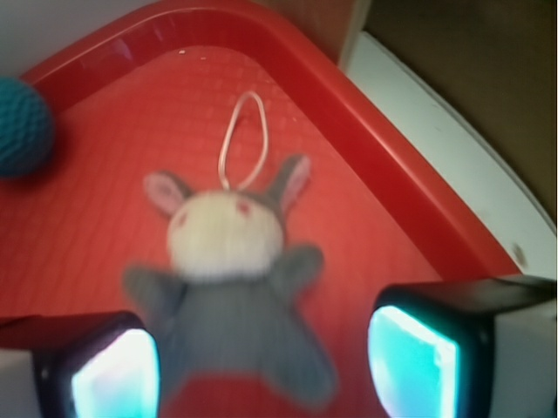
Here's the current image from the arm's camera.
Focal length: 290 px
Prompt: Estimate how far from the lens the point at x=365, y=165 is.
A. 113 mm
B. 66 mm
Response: A. 113 mm

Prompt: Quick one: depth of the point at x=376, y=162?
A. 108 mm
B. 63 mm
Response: A. 108 mm

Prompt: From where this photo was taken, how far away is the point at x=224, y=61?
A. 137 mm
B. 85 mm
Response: A. 137 mm

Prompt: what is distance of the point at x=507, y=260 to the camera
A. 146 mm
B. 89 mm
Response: B. 89 mm

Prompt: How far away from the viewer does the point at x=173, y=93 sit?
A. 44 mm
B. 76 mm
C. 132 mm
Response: C. 132 mm

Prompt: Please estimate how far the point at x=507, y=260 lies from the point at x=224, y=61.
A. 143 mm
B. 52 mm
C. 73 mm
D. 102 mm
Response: A. 143 mm

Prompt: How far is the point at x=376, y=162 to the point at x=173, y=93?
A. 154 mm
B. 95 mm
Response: B. 95 mm

